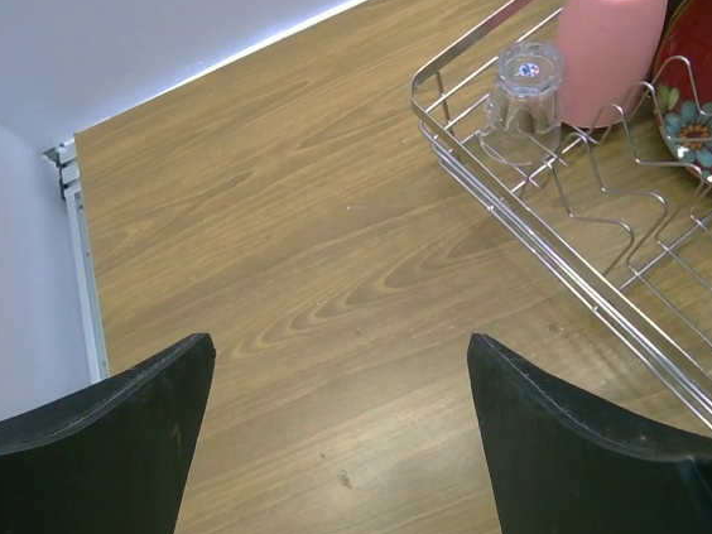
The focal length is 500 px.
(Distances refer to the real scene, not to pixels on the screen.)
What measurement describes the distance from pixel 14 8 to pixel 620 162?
0.538m

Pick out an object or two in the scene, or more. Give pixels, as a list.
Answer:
- clear glass (524, 87)

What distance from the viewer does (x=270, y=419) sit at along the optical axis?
389 mm

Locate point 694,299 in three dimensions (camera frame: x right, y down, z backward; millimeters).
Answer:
(249, 24, -357)

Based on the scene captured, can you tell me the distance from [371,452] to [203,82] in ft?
1.387

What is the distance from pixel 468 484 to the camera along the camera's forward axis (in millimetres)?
342

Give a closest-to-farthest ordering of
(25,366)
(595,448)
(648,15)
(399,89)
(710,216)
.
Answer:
(595,448), (648,15), (710,216), (25,366), (399,89)

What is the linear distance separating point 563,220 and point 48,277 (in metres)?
0.480

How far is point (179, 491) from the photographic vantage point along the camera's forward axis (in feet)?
0.404

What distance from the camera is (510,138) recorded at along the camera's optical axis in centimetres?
37.9

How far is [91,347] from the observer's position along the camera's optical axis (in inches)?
18.25

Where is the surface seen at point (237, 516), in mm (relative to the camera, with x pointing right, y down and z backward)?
(-89, 189, -366)

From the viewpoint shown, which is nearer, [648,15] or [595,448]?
[595,448]

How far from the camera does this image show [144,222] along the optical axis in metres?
0.489

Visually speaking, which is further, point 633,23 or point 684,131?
point 684,131

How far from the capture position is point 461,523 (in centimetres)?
33.3

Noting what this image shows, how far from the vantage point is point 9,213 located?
0.470 metres

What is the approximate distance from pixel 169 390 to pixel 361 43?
48.1 centimetres
